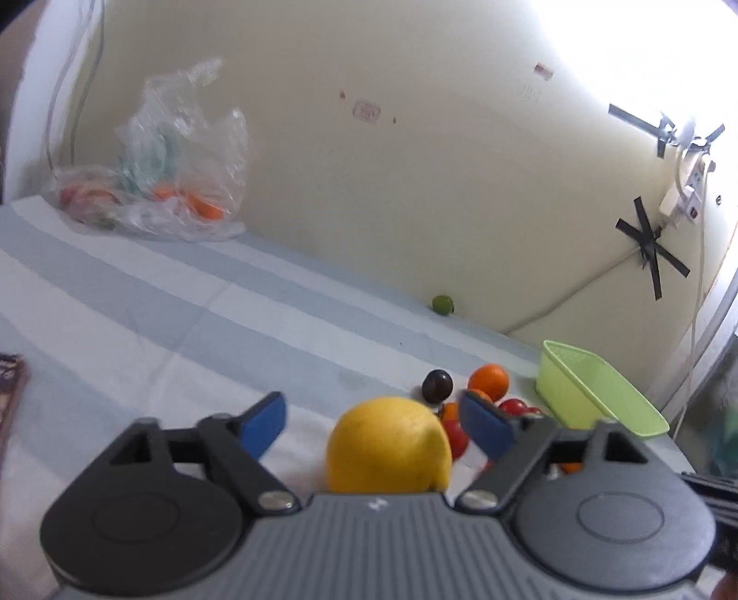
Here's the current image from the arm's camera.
(1) The spot at (115,355) — depth, in cm?
Solution: Approx. 17.1 cm
(2) Along the viewing direction, how far away is the spot at (379,22), in cm?
Solution: Approx. 33.0 cm
(3) What's the distance between the spot at (659,247) and the spot at (228,243), in cm?
Solution: Approx. 67.7 cm
(4) How far off is the spot at (379,22) from the spot at (419,382), in cm?
Solution: Approx. 44.8 cm
(5) How far is the spot at (564,111) from where the picture was taken, in cm?
Solution: Approx. 37.0 cm
(6) Give me the range from the camera to the spot at (419,382). Measure in cm.
Solution: Approx. 29.2 cm
(7) What's the 3D distance the spot at (115,355) to the spot at (156,147), in cm?
Solution: Approx. 30.8 cm
